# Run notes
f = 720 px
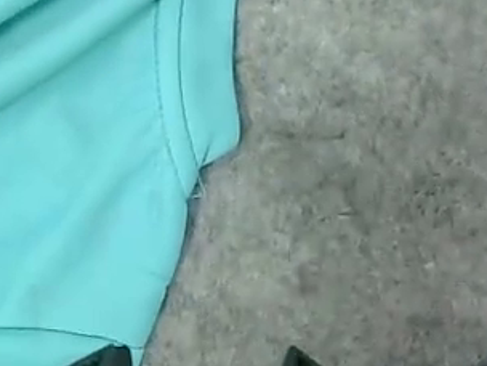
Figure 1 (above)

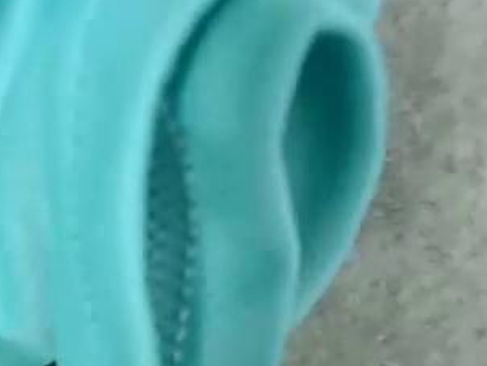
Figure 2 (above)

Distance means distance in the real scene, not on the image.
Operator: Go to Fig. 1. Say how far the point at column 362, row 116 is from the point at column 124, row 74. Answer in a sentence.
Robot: The distance from the point at column 362, row 116 to the point at column 124, row 74 is 82 millimetres.
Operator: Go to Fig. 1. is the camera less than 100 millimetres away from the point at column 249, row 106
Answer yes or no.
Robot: No.
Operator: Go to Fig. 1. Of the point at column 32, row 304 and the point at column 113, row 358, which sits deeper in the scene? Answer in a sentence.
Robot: Comparing how far the point at column 32, row 304 and the point at column 113, row 358 are from the camera, the farther is the point at column 32, row 304.
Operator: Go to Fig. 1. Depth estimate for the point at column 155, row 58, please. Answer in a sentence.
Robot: The point at column 155, row 58 lies at roughly 238 millimetres from the camera.
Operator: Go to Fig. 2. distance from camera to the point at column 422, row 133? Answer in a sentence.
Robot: The point at column 422, row 133 appears at a camera distance of 178 millimetres.
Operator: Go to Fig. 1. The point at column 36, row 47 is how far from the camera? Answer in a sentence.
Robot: Relative to the camera, the point at column 36, row 47 sits at a depth of 227 millimetres.
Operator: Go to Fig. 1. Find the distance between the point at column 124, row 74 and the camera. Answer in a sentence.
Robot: Relative to the camera, the point at column 124, row 74 sits at a depth of 235 millimetres.
